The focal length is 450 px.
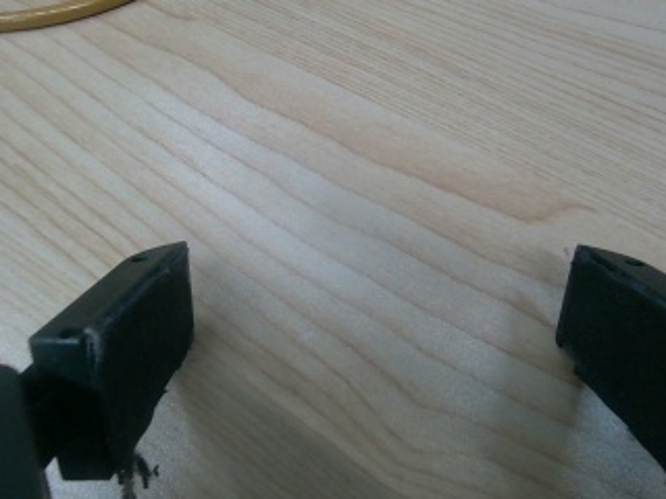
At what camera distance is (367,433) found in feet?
0.303

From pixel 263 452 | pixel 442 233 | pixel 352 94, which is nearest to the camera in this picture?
pixel 263 452

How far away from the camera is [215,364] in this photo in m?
0.099

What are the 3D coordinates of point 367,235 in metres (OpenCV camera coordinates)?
(0.009, -0.003, 0.113)

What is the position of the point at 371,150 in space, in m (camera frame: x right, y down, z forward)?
(0.011, -0.027, 0.125)

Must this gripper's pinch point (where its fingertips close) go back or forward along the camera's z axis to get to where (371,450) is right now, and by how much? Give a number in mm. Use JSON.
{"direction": "back", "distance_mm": 22}

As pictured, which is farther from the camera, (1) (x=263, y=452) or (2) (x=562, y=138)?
(2) (x=562, y=138)

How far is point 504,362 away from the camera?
0.324 ft

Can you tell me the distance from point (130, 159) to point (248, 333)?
62 mm

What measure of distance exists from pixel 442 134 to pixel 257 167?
2.07 inches

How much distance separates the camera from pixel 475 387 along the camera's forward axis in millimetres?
96

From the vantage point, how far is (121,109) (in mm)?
132

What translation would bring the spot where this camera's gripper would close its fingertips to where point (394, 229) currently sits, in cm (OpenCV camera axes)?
(0.7, -1.1, 0.1)

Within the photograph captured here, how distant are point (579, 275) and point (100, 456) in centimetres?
8.2

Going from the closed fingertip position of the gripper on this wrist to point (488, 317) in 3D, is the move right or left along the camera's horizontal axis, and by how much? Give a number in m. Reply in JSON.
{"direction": "right", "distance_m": 0.027}

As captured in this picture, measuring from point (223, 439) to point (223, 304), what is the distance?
2.9 centimetres

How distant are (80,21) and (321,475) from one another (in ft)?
0.519

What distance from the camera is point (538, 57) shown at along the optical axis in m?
0.142

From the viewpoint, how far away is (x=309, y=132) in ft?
0.419

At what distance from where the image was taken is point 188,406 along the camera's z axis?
0.095 meters

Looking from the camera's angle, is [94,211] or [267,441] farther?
[94,211]

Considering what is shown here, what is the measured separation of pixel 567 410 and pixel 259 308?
0.070 meters

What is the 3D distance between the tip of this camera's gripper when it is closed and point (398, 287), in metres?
0.010

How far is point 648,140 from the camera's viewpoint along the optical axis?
12.7cm

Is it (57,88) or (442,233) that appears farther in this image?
(57,88)

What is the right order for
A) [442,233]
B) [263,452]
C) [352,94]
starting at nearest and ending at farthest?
[263,452] < [442,233] < [352,94]

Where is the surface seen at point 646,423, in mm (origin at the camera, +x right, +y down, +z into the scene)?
(47, 26, 67)
